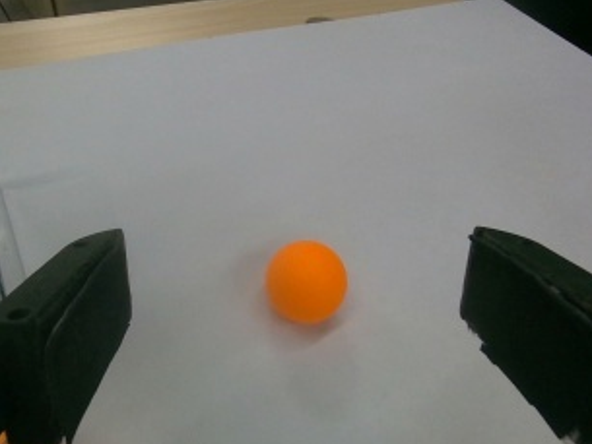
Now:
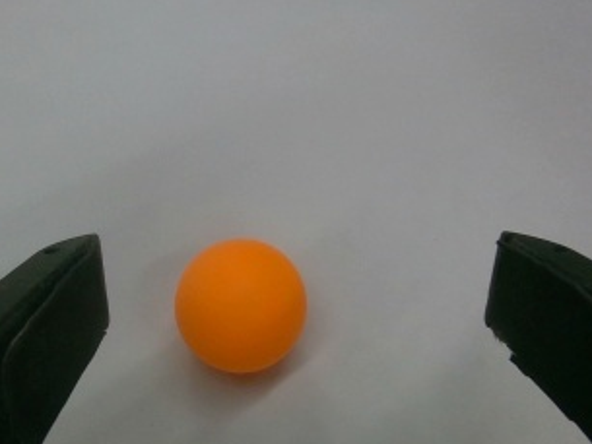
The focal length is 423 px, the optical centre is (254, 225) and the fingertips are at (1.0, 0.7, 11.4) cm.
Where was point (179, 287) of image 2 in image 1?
[267, 270]
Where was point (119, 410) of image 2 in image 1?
[225, 342]
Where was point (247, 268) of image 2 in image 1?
[311, 258]
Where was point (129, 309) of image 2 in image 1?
[226, 285]
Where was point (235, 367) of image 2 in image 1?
[301, 320]
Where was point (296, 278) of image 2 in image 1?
[340, 266]
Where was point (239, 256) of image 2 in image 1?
[306, 251]
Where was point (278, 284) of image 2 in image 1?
[328, 269]
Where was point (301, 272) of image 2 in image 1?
[344, 262]
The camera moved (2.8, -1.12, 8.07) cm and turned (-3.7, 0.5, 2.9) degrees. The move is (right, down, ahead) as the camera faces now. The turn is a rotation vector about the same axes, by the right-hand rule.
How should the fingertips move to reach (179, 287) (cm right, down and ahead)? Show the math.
In image 1: (267, 270)
Lens distortion: small
With the camera's turn undone = (267, 270) rotated by (3.7, -0.5, -2.9) degrees = (265, 242)
Parallax in x = 265 - 179 = 86 px
Pixels from centre = 265 - 254 = 11 px
Depth = (focal length * move right - pixels from centre * move ahead) / parallax = (423 * 2.8 - 11 * 8.07) / 86 = (1184.4 - 88.77) / 86 = 1095.63 / 86 = 12.7 cm
Right of the camera = (x - centre x) * depth / focal length = (179 - 254) * 12.7 / 423 = -2.3 cm
Down from the camera = (y - centre y) * depth / focal length = (287 - 225) * 12.7 / 423 = 1.9 cm
From the fingertips = (right, down, depth) - fingertips = (-2.3, 1.9, 12.7) - (1.0, 0.7, 11.4) = (-3.3, 1.2, 1.3) cm
Is that point where the fingertips would close? maybe
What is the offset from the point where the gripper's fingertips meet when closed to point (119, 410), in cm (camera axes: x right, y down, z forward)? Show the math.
In image 1: (225, 342)
Lens distortion: small
With the camera's turn undone = (225, 342) rotated by (3.7, -0.5, -2.9) degrees = (227, 315)
Parallax in x = 227 - 119 = 108 px
Pixels from centre = 227 - 254 = -27 px
Depth = (focal length * move right - pixels from centre * move ahead) / parallax = (423 * 2.8 - (-27) * 8.07) / 108 = (1184.4 - (-217.89)) / 108 = 1402.29 / 108 = 13.0 cm
Right of the camera = (x - centre x) * depth / focal length = (119 - 254) * 13.0 / 423 = -4.1 cm
Down from the camera = (y - centre y) * depth / focal length = (410 - 225) * 13.0 / 423 = 5.7 cm
From the fingertips = (right, down, depth) - fingertips = (-4.1, 5.7, 13.0) - (1.0, 0.7, 11.4) = (-5.1, 5.0, 1.6) cm
Is that point where the fingertips would close? no
